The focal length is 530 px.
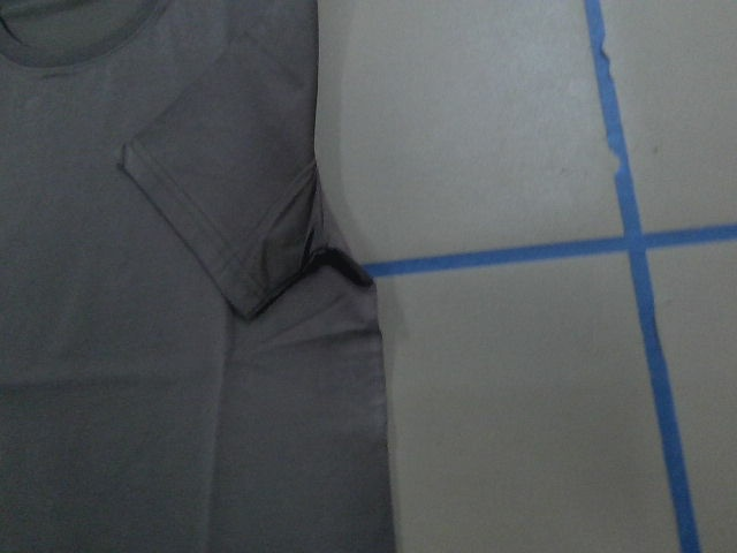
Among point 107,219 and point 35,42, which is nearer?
point 107,219

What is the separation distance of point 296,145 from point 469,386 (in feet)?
0.660

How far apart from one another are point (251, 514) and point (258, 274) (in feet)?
0.489

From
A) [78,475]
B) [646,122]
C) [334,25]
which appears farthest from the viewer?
[334,25]

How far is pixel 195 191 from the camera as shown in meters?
0.383

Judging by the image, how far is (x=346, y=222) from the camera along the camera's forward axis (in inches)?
13.95

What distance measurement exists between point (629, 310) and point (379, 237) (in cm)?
15.5

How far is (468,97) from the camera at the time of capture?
1.168 feet

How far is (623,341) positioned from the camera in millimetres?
303

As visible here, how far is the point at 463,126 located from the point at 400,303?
125 mm

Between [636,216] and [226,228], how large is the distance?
0.867 feet

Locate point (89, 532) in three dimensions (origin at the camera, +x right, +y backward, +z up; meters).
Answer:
(-0.181, -0.342, -0.166)

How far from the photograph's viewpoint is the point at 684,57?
0.332 metres

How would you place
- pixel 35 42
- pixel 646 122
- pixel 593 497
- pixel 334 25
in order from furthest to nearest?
pixel 35 42, pixel 334 25, pixel 646 122, pixel 593 497

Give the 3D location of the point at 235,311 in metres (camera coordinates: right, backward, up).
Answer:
(-0.090, -0.355, -0.025)

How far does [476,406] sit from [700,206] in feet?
0.575

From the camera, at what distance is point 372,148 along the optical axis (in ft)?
1.189

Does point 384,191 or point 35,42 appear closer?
point 384,191

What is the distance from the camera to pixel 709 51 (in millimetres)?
329

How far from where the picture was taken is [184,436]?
34.3 centimetres

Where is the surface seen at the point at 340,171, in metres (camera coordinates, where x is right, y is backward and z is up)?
(-0.020, -0.364, 0.071)

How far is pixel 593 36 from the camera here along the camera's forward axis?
0.347 m
